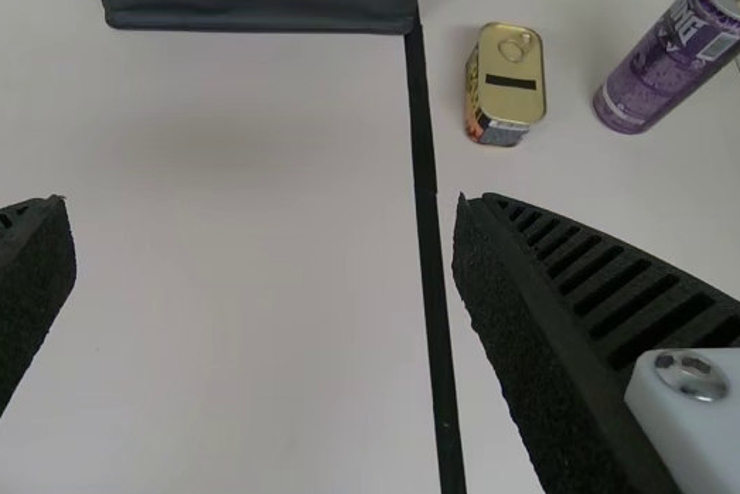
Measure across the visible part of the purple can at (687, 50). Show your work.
Real size ≈ 5.5 cm
Edges: (658, 21), (712, 75)
Size in the image = √((712 − 658)² + (75 − 21)²) = 76 px
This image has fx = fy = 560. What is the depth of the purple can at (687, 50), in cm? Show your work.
Distance = focal length × real size ÷ size in the image = 560 × 5.5 ÷ 76 = 40.5 cm
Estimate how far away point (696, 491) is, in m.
0.05
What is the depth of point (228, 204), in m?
0.46
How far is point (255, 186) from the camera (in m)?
0.47
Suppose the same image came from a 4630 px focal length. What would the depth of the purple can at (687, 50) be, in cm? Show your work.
Distance = focal length × real size ÷ size in the image = 4630 × 5.5 ÷ 76 = 335.1 cm
